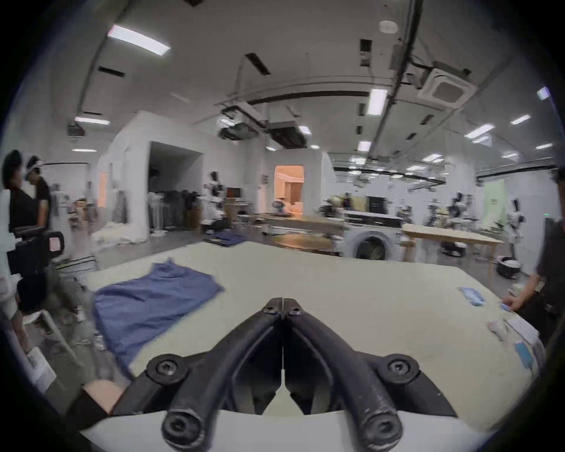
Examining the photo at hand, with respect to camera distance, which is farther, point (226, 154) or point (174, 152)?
point (226, 154)

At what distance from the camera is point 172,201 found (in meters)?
4.114

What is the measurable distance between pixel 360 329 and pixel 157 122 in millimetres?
5087

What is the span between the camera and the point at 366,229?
144.8 centimetres

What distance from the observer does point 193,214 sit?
14.882ft

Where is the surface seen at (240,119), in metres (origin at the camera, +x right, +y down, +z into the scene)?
(-1.478, -3.806, 5.055)

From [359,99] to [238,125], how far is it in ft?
15.291

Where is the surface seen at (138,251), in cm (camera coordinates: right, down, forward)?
(-261.1, 46.4, 227.7)

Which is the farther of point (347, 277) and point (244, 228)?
point (244, 228)

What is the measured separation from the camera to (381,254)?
1451mm

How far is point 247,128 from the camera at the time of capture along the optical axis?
16.843 feet

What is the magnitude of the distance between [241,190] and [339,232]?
5.177 m

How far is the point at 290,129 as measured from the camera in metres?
4.922

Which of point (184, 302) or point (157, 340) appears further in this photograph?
point (184, 302)

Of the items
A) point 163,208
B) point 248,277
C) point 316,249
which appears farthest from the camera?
point 163,208

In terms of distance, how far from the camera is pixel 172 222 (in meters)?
4.375

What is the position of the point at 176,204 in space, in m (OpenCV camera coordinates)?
(-3.187, -0.646, 4.365)

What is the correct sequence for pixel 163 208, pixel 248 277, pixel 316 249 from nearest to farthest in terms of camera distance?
pixel 248 277 < pixel 316 249 < pixel 163 208

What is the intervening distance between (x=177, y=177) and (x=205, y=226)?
113.85 inches

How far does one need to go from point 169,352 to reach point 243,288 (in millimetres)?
386

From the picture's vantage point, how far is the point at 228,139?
582.3 centimetres

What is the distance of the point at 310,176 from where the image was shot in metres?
6.368

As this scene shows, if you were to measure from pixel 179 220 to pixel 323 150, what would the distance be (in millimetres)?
5852
